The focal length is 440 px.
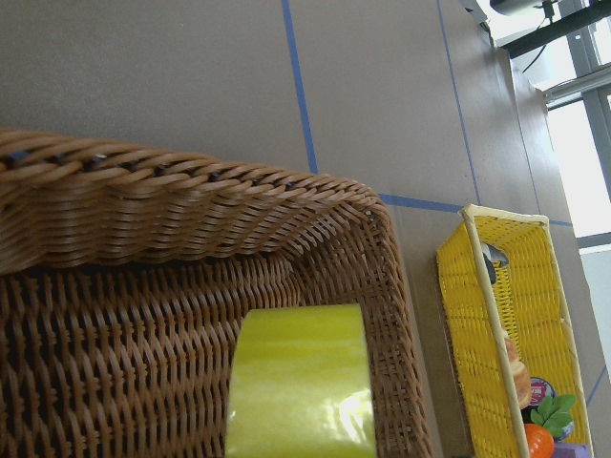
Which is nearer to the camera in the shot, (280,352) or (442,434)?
(280,352)

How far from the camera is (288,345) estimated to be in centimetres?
15.6

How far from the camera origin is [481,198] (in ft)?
2.20

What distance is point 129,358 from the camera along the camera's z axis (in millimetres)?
198

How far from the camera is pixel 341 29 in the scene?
0.43 m

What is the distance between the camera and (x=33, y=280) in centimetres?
17.6

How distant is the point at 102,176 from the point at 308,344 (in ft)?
0.30

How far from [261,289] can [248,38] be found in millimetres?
186

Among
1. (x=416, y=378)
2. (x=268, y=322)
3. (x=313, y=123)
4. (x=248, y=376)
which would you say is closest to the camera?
(x=248, y=376)

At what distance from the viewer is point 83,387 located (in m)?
0.18

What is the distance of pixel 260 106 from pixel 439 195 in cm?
30.2

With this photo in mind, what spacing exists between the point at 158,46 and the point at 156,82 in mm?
24

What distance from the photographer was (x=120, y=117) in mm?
231

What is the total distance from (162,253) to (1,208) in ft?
0.27

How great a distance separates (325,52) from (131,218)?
28.7 centimetres

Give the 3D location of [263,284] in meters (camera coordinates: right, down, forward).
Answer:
(-0.026, 0.032, 0.267)

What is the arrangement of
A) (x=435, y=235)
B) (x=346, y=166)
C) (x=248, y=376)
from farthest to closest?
(x=435, y=235), (x=346, y=166), (x=248, y=376)

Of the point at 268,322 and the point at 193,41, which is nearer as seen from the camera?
the point at 268,322

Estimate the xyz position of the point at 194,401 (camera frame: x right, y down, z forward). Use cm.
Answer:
(-5.5, 8.5, 22.1)

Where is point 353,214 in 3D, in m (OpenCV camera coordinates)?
(0.029, -0.010, 0.271)

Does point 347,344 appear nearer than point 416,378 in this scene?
Yes

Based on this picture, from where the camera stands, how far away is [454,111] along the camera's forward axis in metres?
0.65

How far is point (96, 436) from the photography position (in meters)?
0.18
